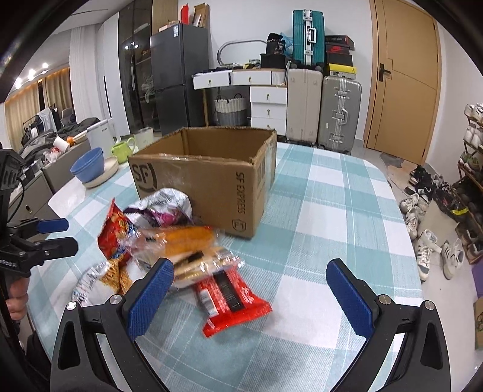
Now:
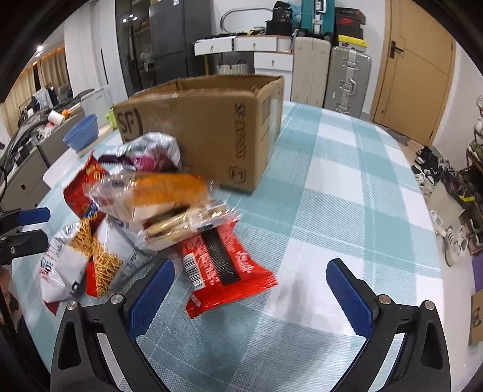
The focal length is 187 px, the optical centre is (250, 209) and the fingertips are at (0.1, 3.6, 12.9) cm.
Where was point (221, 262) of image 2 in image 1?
[230, 295]
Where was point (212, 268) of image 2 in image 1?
[223, 300]
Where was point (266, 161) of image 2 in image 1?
[262, 210]
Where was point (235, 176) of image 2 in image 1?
[237, 226]
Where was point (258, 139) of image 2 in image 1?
[255, 198]
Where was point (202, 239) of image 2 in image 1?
[214, 279]
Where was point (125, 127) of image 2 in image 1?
[139, 177]
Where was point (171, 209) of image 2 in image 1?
[189, 255]
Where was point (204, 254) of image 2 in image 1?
[216, 290]
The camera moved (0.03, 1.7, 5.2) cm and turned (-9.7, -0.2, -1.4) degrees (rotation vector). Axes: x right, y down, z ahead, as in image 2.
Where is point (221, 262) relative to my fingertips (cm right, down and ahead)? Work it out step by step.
In image 1: (230, 295)
Lens distortion: small
Without the rotation = (230, 295) rotated by (9.7, 0.2, 1.4) degrees = (230, 259)
Shift in x = 230 - 221 = 9 px, too small to triangulate
Estimated depth ≈ 14.4 cm
Right of the camera = (x - centre x) * depth / focal length = (221 - 250) * 14.4 / 187 = -2.2 cm
Down from the camera = (y - centre y) * depth / focal length = (262 - 209) * 14.4 / 187 = 4.1 cm
Offset = (right, down, depth) - fingertips = (-2.2, 4.1, 14.4) - (0.1, 3.6, 12.9) = (-2.3, 0.5, 1.5) cm
If I closed now, would that point be between the fingertips? maybe
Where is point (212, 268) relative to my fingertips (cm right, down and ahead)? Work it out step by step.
In image 1: (223, 300)
Lens distortion: too large to triangulate
Estimated depth ≈ 14.0 cm
Right of the camera ≈ -2.9 cm
Down from the camera ≈ 4.6 cm
Offset = (right, down, depth) - fingertips = (-2.9, 4.6, 14.0) - (0.1, 3.6, 12.9) = (-3.0, 1.0, 1.1) cm
If I closed now, would that point be between the fingertips? maybe
